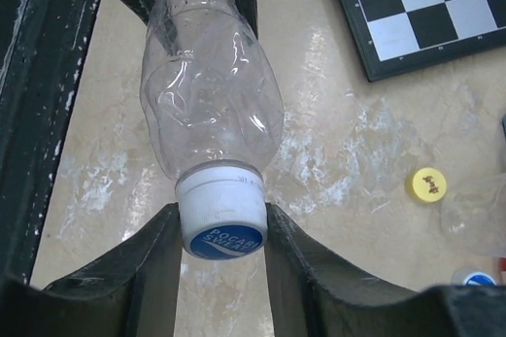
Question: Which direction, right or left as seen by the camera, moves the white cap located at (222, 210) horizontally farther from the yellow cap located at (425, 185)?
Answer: Left

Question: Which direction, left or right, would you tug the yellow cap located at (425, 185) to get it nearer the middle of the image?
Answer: Left

